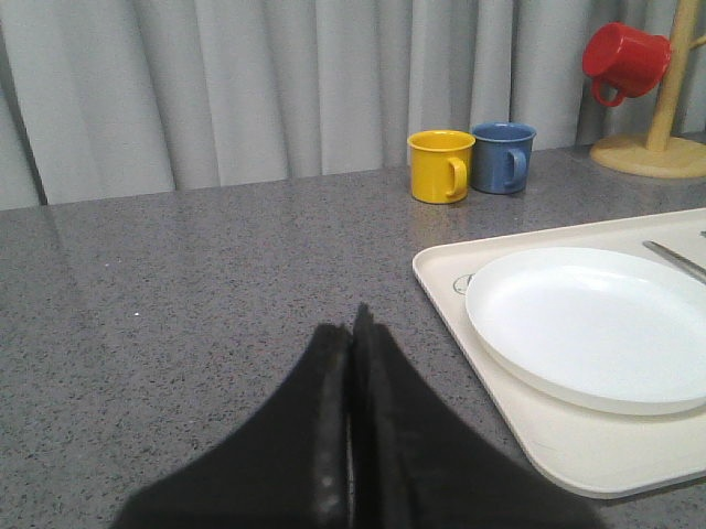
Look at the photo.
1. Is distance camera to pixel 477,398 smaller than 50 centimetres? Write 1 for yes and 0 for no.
1
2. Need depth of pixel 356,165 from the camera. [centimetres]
~75.2 centimetres
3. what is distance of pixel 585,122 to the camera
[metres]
~0.807 metres
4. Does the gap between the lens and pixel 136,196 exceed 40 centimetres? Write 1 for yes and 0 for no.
1
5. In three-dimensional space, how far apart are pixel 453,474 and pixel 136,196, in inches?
~27.8 inches
